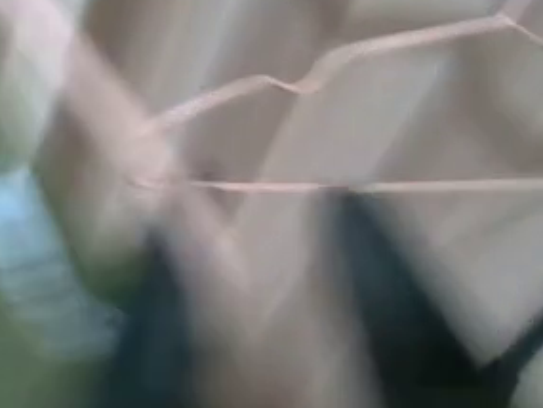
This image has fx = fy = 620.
**Which is farther out, pixel (458, 206) or pixel (498, 18)?**
pixel (458, 206)

**Which is farther out, pixel (505, 109) or pixel (176, 50)?**
pixel (176, 50)

**Please report the distance between the lens and pixel (503, 241).**
~61.9 cm

**Estimate the distance between the camera and pixel (229, 113).**
~66.0 cm

**Determine whether pixel (420, 81) is positioned at a distance of less than 30 cm from the camera. Answer yes or no.**
no

**How much is the distance from pixel (503, 241) to pixel (229, 113)?**
~30.6 cm

**Not the pixel distance, the real one: how far is pixel (505, 109) from pixel (498, 18)?**
~8.1 cm

